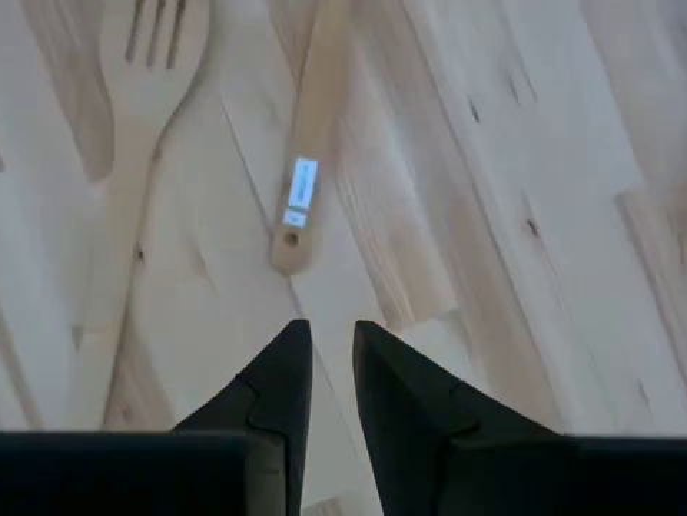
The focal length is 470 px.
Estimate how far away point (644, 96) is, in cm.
27.5
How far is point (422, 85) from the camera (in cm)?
27.4
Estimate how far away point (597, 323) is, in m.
0.278
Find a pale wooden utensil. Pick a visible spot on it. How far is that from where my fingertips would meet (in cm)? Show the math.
Where the fingertips would meet: pixel (334, 339), depth ≈ 10.9 cm
Pale wooden utensil: pixel (319, 105), depth ≈ 27.3 cm
Ahead = object depth - fingertip depth = 27.3 - 10.9 = 16.4 cm
Right of the fingertips ≈ 0.7 cm
Down from the fingertips ≈ -10.9 cm
Distance = sqrt(ahead^2 + right^2 + down^2) = sqrt(16.4^2 + 0.7^2 + (-10.9)^2) = 19.7 cm
